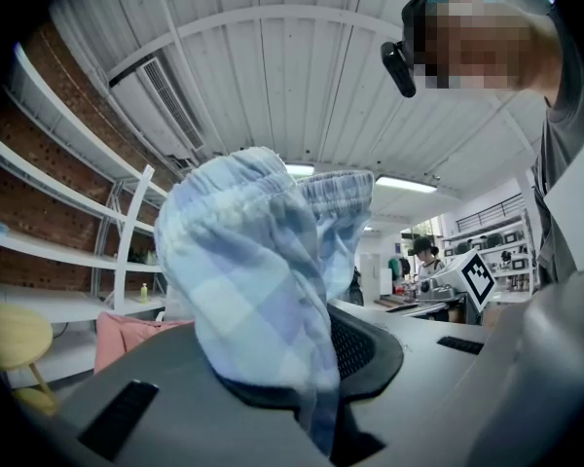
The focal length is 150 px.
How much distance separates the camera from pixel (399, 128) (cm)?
132.9 centimetres.
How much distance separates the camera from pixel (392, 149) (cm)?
167.1 centimetres.
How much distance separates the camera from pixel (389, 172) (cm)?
217.1 centimetres.
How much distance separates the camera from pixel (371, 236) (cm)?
563.8 centimetres.
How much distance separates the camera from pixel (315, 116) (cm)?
142.9 centimetres.
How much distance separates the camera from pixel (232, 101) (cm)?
126.0 centimetres.
